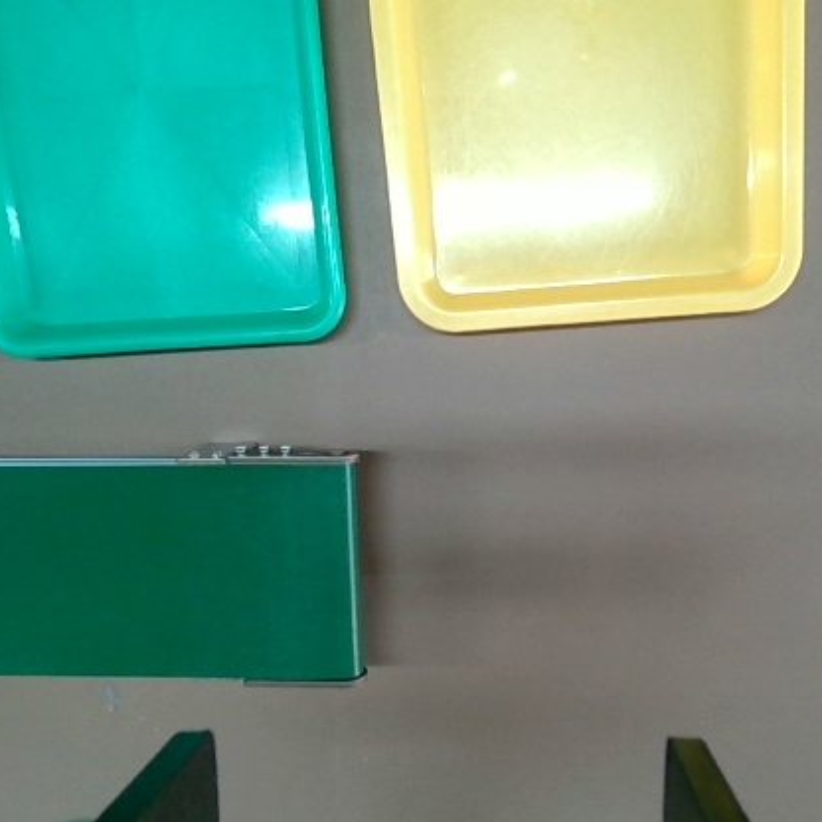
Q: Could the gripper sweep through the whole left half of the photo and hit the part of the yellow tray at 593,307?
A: No
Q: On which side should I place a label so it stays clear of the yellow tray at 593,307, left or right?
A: Left
